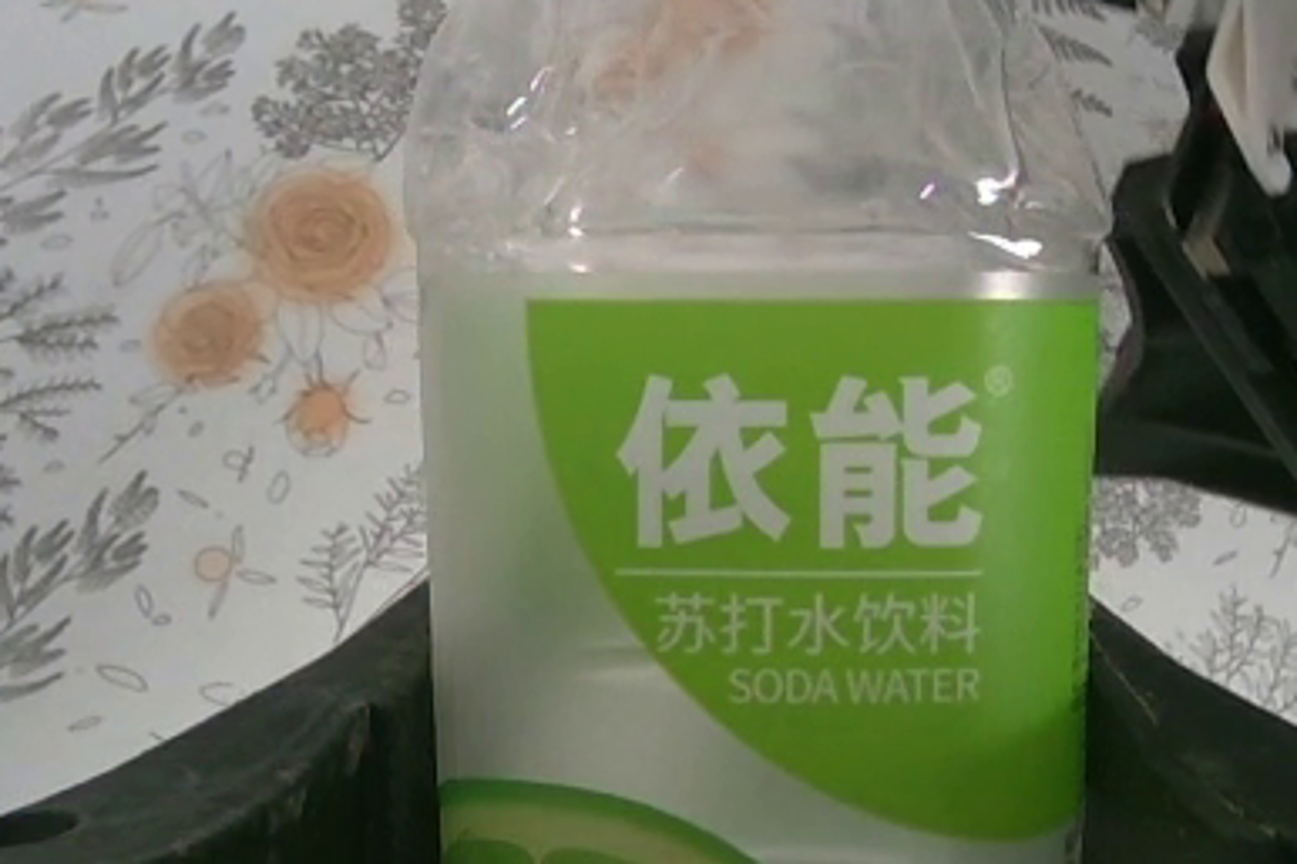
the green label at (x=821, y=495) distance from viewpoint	9.3 centimeters.
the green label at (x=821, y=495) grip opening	3.7 centimeters.
